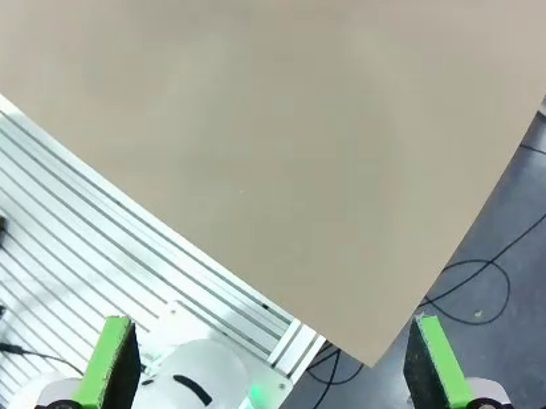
[INFO] farther object (the spot at 94,88 | the spot at 86,200): the spot at 86,200
[INFO] camera proximity the spot at 159,144 vs the spot at 532,313: the spot at 159,144
[INFO] which farther the spot at 538,391 or the spot at 502,86: the spot at 538,391
[INFO] camera-to-spot at 313,291 distance: 23.8 inches
[INFO] straight-line distance the spot at 532,313 to the spot at 94,88: 56.1 inches
[INFO] 3D dist the spot at 538,391 to the spot at 502,86: 49.2 inches
